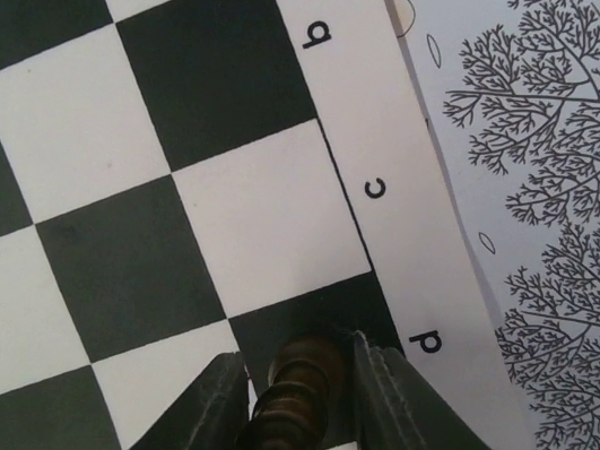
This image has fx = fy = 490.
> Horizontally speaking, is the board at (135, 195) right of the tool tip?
Nope
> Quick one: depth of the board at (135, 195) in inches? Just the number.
4.6
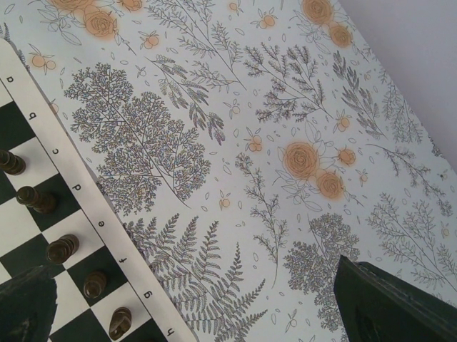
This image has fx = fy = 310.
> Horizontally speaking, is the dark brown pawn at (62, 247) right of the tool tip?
Nope
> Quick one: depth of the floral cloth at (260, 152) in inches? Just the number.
12.1
